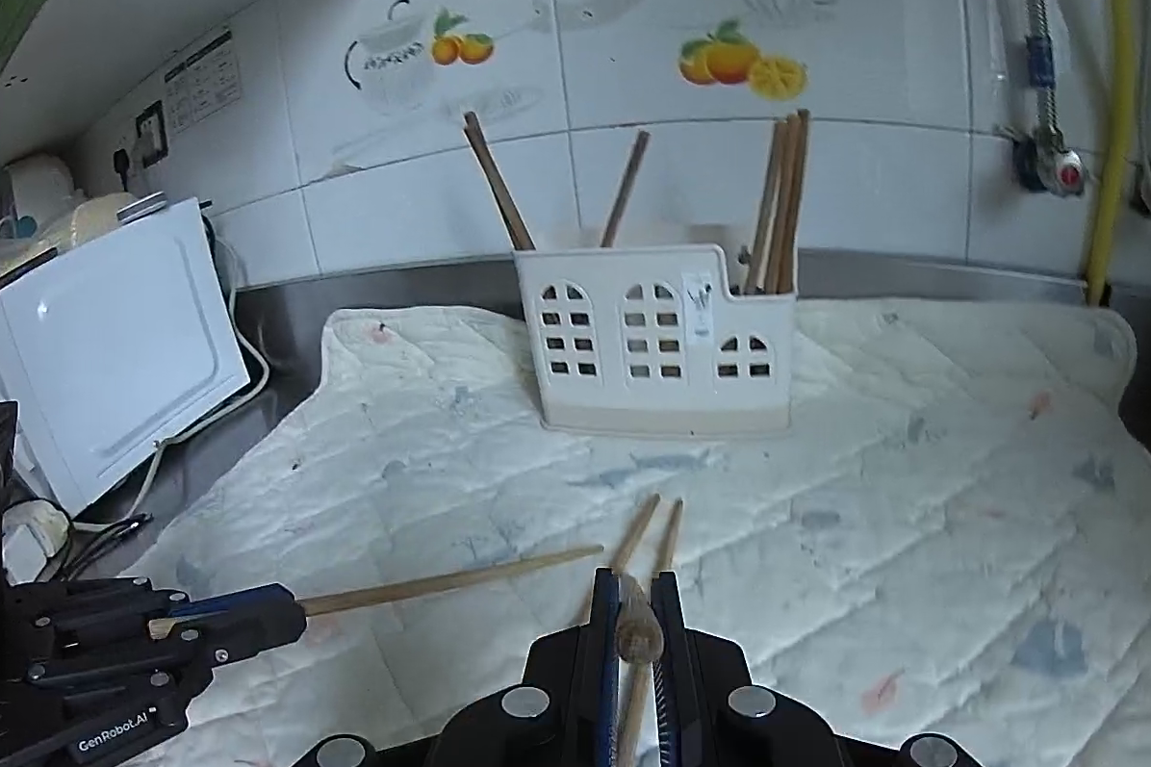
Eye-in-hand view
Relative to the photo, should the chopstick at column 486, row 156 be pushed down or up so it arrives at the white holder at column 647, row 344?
down
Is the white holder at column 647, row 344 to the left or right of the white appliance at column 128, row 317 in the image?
right
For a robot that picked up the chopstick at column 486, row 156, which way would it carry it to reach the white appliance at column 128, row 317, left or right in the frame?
left
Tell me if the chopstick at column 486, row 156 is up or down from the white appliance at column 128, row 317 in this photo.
up
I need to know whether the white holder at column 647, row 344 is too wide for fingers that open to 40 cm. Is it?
no
